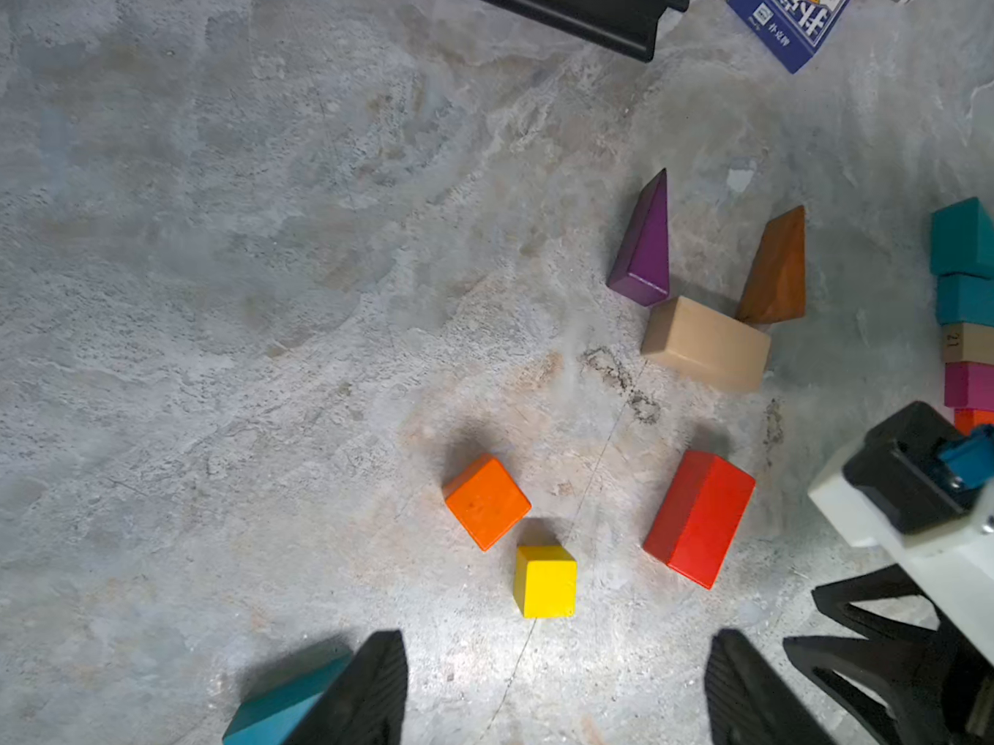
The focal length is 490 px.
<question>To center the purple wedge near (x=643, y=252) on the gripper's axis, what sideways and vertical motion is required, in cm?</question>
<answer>Right by 4.6 centimeters, then up by 2.7 centimeters</answer>
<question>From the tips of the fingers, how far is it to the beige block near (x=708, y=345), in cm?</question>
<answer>Approximately 19.0 centimeters</answer>
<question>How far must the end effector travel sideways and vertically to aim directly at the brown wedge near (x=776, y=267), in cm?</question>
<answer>Right by 12.6 centimeters, then up by 1.3 centimeters</answer>
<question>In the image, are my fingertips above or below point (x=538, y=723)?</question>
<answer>Above</answer>
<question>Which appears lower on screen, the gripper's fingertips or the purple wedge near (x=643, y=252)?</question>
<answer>The gripper's fingertips</answer>
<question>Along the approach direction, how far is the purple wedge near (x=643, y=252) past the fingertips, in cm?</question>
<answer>Approximately 18.4 centimeters</answer>
